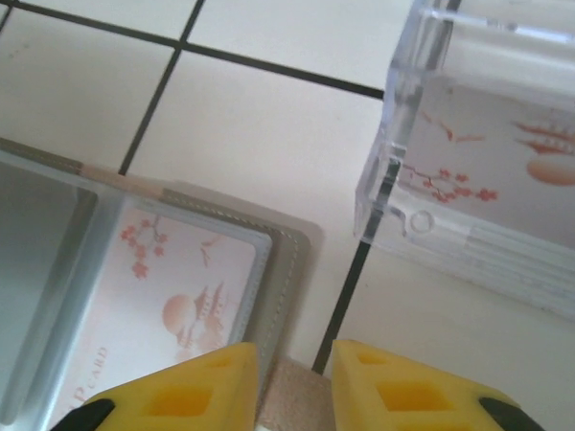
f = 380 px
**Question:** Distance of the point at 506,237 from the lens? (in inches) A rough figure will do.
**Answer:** 5 inches

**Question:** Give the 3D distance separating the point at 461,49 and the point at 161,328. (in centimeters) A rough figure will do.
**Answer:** 14 centimeters

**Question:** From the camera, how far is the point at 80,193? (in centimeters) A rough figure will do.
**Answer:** 14 centimeters

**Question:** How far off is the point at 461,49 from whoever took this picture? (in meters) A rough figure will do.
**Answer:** 0.13 meters

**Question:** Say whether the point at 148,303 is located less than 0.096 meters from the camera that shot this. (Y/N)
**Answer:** N

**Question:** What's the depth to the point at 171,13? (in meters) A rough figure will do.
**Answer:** 0.16 meters

